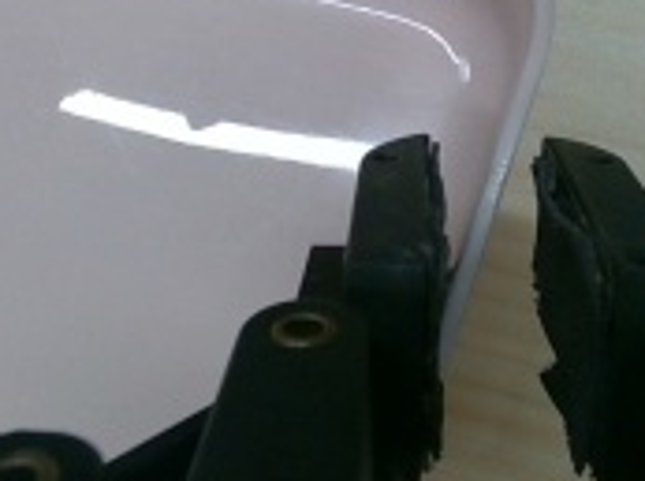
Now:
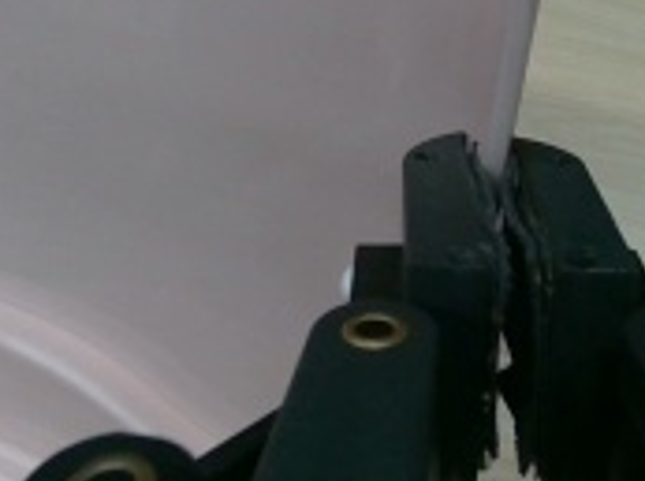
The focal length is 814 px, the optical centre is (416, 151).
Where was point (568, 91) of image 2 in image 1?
out of view
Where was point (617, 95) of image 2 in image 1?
out of view
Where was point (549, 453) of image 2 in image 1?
on the gripper
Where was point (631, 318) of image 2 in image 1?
on the gripper
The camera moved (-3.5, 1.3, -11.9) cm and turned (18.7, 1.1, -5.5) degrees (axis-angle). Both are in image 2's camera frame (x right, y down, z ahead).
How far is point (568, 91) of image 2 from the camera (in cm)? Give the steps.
Same point in image 1: out of view, so can't triangulate
Estimated depth ≈ 36.0 cm
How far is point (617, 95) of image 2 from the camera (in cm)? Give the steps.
Same point in image 1: out of view, so can't triangulate
Estimated depth ≈ 35.6 cm
